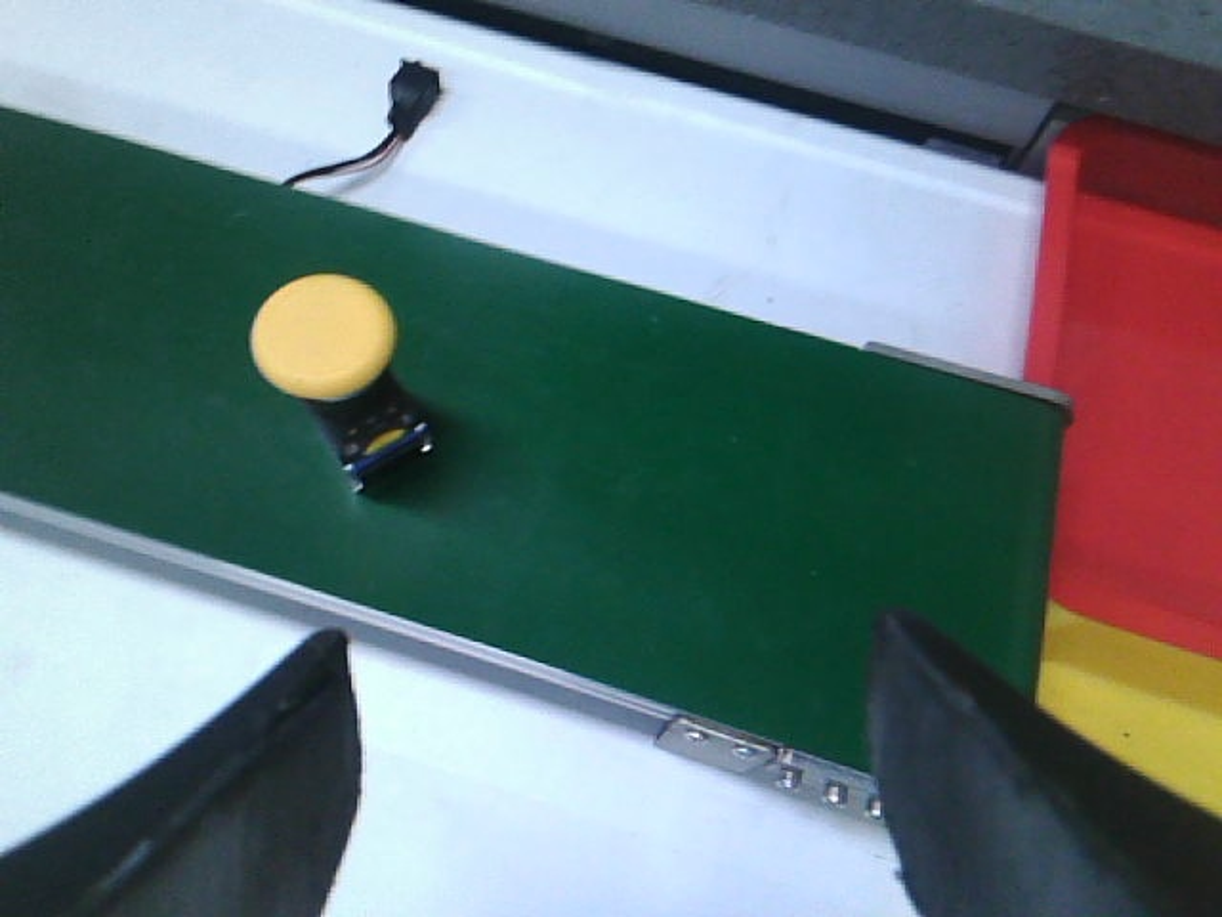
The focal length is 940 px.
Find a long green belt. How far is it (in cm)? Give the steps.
Pixel: (673, 501)
Opposite edges: (450, 632), (553, 266)
Apparent span = sqrt((553 - 450)^2 + (632 - 266)^2) = 380 px
Actual span: about 14.0 cm
Distance = focal length * actual span / apparent span = 940 * 14.0 / 380 = 34.6 cm
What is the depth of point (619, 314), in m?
0.347
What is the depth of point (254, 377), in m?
0.328
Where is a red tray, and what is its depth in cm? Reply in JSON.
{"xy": [1127, 319], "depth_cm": 43.8}
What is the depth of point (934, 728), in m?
0.093
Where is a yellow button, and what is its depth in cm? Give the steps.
Pixel: (325, 329)
Opposite edges: (251, 337), (394, 337)
Apparent span = 394 - 251 = 143 px
Actual span: about 3.9 cm
Distance = focal length * actual span / apparent span = 940 * 3.9 / 143 = 25.6 cm
